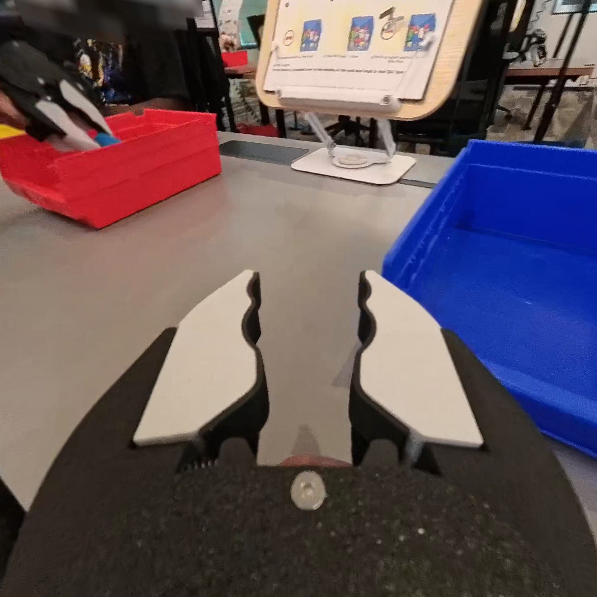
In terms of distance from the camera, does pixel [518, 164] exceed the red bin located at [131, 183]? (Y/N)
N
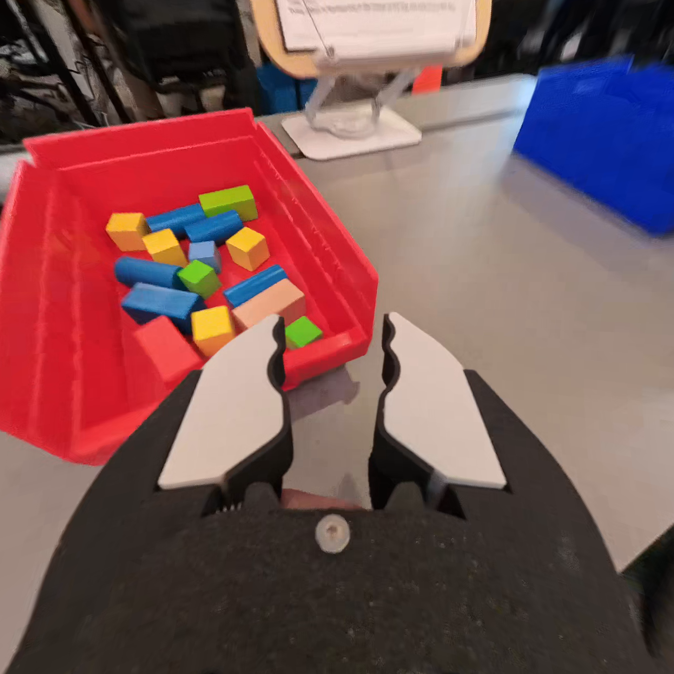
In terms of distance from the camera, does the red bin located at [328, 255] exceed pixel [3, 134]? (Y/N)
N
